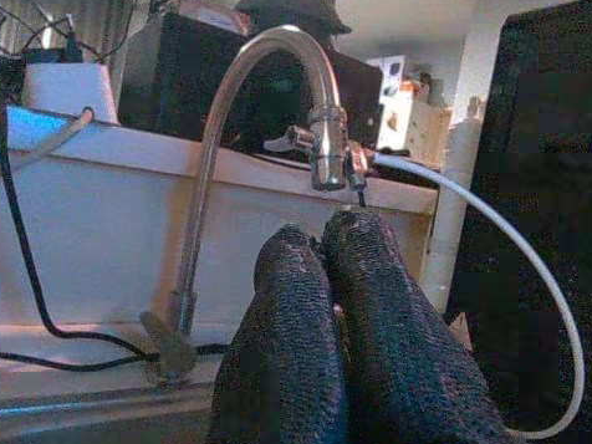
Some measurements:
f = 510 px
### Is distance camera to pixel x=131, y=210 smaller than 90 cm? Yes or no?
Yes.

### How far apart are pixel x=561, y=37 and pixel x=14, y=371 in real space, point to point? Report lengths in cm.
60.4 cm.

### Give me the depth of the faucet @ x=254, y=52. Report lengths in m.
0.407 m.

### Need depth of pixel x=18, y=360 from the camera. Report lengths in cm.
44.3 cm.

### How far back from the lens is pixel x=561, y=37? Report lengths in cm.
49.2 cm.

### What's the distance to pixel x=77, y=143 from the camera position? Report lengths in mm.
432 mm.

